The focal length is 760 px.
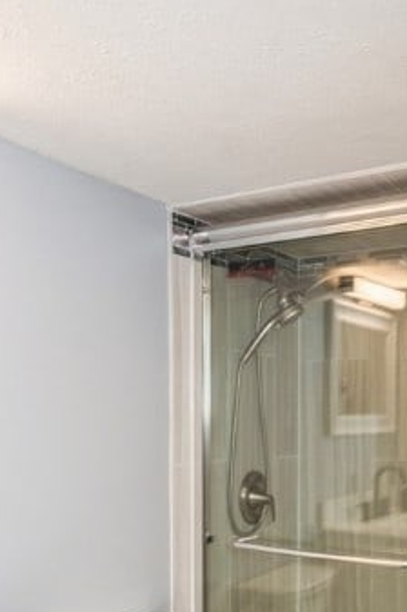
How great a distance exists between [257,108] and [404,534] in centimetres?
131

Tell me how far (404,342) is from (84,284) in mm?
953

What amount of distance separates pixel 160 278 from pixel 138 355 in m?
0.27

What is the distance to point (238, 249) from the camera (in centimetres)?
244

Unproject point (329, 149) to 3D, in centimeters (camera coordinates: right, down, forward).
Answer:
(31, -37, 195)

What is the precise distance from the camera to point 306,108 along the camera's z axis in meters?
1.71

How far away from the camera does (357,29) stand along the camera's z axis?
1393 millimetres

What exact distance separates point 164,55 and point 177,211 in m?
0.96

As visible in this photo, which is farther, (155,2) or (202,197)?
(202,197)

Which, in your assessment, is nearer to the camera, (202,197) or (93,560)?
(93,560)

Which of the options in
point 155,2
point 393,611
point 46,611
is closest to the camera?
point 155,2

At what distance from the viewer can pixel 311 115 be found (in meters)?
1.75

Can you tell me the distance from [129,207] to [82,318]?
40 cm

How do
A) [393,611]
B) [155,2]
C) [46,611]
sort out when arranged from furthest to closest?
[393,611]
[46,611]
[155,2]

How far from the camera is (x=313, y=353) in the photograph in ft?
7.99

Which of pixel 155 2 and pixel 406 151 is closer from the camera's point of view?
pixel 155 2

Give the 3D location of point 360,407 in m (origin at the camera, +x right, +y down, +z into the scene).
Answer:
(0.49, 0.32, 2.34)

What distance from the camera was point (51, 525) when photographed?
1.83 m

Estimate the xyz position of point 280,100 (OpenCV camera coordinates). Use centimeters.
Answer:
(16, -41, 167)

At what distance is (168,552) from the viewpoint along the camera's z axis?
2268mm

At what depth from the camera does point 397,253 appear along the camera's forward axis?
2265 millimetres

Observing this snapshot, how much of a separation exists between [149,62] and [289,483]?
146 cm

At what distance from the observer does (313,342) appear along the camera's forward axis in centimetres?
243
